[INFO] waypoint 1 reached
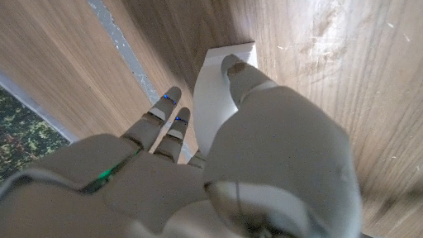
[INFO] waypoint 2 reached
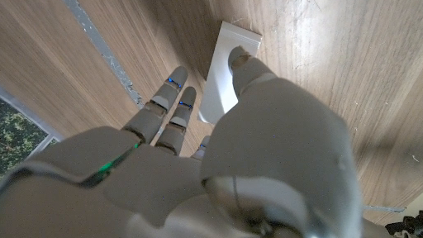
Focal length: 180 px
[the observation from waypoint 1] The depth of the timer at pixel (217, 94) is fourteen centimetres.
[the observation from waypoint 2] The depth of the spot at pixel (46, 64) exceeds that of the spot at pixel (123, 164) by twenty-one centimetres.
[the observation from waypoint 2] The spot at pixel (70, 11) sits twenty-one centimetres from the camera.
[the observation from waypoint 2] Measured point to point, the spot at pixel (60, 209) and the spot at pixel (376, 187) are forty-eight centimetres apart.
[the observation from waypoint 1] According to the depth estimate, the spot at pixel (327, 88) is eighteen centimetres from the camera.
